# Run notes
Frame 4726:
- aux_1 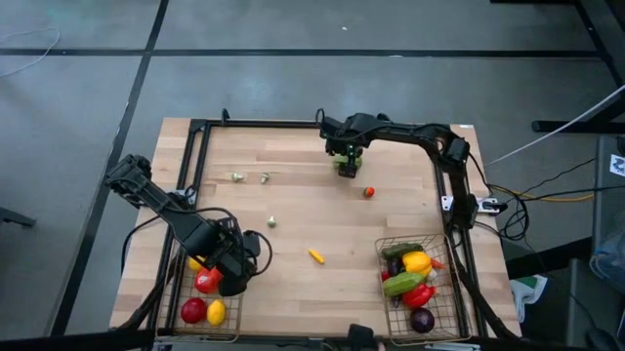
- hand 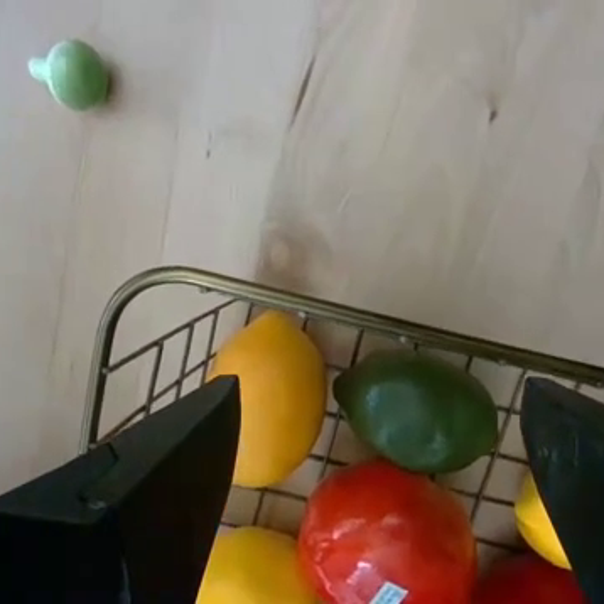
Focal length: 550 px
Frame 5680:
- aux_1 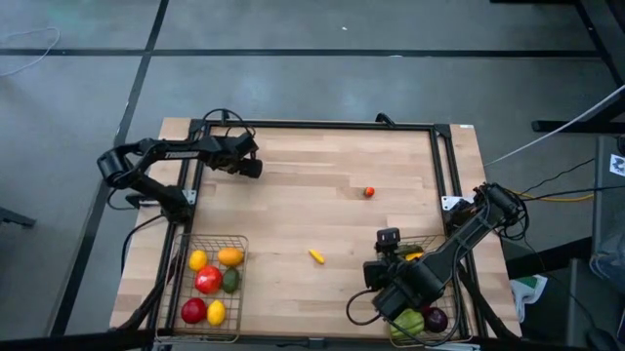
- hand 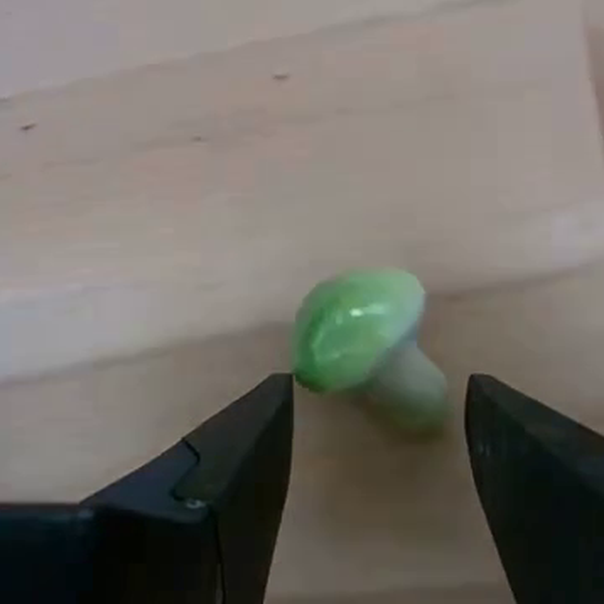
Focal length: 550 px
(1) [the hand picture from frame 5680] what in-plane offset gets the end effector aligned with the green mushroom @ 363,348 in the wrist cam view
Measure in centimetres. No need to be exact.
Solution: Left: 0 cm, up: 1 cm
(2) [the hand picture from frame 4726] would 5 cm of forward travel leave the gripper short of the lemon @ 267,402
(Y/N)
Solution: Y
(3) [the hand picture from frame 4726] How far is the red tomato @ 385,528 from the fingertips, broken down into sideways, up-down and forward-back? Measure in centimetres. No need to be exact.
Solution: Right: 2 cm, down: 11 cm, forward: 9 cm
